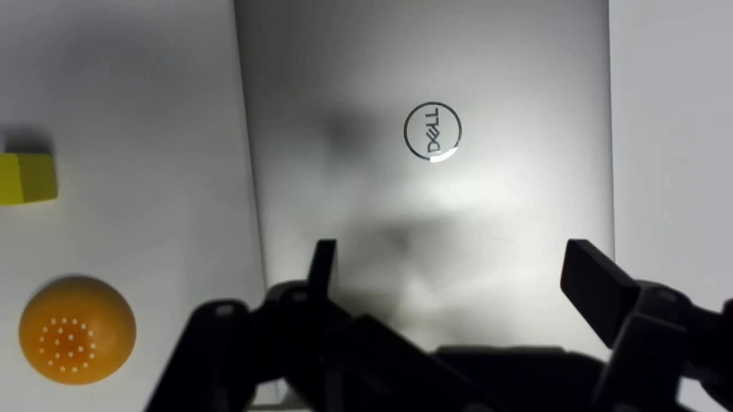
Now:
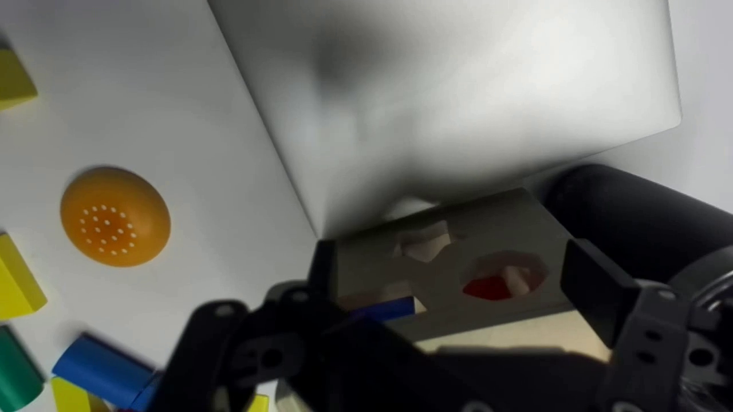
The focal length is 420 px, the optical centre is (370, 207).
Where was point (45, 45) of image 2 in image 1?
[88, 166]
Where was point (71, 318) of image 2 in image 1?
out of view
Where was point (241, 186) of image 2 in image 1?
hidden
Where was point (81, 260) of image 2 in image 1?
[21, 365]
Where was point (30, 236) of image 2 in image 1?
out of view
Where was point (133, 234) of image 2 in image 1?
[92, 351]
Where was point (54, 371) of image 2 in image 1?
out of view
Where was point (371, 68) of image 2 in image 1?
[373, 267]
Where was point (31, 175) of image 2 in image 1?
[11, 270]
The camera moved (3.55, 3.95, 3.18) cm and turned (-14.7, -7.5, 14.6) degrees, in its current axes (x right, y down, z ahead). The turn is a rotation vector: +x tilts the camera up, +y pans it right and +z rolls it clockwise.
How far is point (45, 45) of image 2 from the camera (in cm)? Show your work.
In image 1: (88, 166)
Lens distortion: small
Without the rotation = (88, 166) rotated by (14.7, 7.5, -14.6) degrees = (139, 126)
Parallax in x = 139 − 45 = 94 px
Pixels from centre = 139 − 370 = -231 px
Depth = (focal length × move right − pixels from centre × move ahead) ÷ parallax = (420 × 3.55 − (-231) × 3.18) ÷ 94 = (1491 − (-734.58)) ÷ 94 = 2225.58 ÷ 94 = 23.7 cm
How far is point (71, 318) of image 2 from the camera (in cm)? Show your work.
In image 1: out of view, so can't triangulate
Depth ≈ 31.0 cm
